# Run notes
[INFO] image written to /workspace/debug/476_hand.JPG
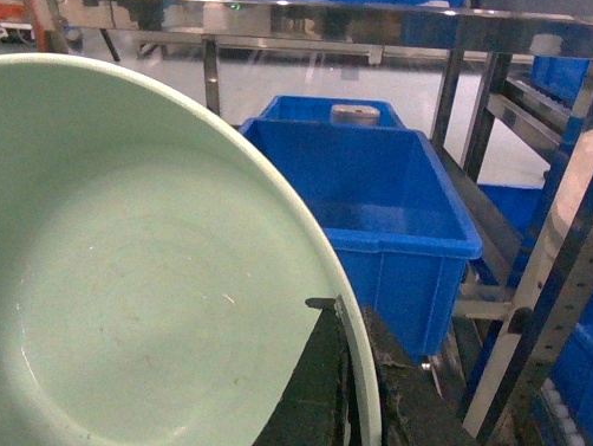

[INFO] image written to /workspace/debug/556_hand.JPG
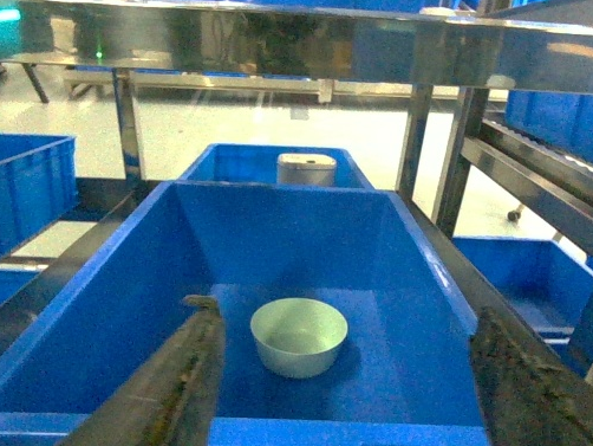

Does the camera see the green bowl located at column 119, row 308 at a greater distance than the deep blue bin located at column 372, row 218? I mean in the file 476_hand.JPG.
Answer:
nope
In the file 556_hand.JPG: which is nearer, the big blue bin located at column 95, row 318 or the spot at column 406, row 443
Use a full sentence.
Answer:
Between the big blue bin located at column 95, row 318 and the spot at column 406, row 443, the one closer to the camera is the spot at column 406, row 443.
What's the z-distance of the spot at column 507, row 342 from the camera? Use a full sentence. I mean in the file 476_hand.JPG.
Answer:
From the look of it, the spot at column 507, row 342 is 786mm from the camera.
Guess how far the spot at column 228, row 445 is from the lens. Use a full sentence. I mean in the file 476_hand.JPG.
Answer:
Seen from the camera, the spot at column 228, row 445 lies at a depth of 116mm.
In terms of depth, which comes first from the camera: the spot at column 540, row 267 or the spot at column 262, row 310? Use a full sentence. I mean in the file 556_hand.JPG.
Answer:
Depth-wise, of the spot at column 540, row 267 and the spot at column 262, row 310, the nearer is the spot at column 262, row 310.
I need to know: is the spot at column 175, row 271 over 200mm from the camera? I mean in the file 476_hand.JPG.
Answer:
nope
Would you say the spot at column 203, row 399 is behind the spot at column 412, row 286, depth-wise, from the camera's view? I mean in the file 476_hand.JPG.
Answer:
nope
